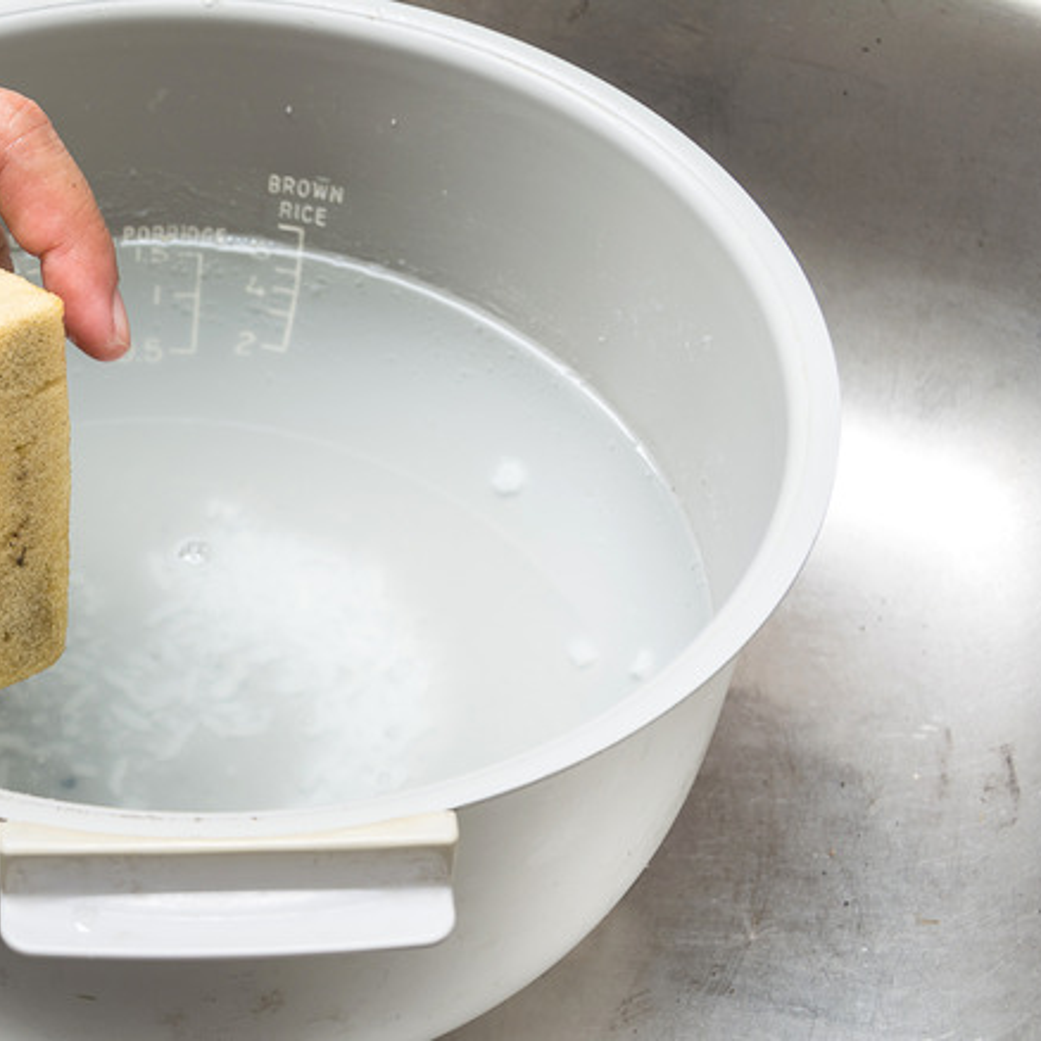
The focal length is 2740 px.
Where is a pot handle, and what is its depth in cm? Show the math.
Position in the image: (229, 892)
Endpoints: (1, 897), (452, 887)
Size in the image = √((452 − 1)² + (897 − 887)²) = 451 px
True size ≈ 7.3 cm
Depth = focal length × true size / size in the image = 2740 × 7.3 / 451 = 44.4 cm
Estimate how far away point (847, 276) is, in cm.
72.2
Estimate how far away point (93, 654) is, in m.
0.623
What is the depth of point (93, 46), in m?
0.619
